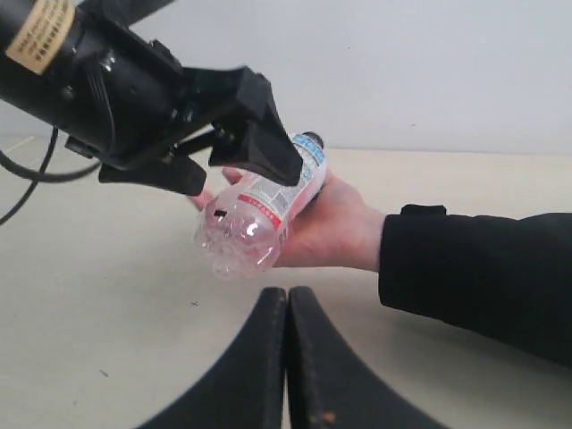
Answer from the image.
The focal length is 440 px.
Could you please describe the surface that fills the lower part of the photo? A plain, light-coloured flat surface
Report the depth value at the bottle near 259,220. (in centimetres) 30.0 centimetres.
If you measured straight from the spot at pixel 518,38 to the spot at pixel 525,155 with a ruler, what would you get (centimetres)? 16.7 centimetres.
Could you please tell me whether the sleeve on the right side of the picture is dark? Yes, it is black
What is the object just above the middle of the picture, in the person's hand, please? A clear plastic bottle with a label
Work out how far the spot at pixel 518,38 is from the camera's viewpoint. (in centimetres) 56.7 centimetres.
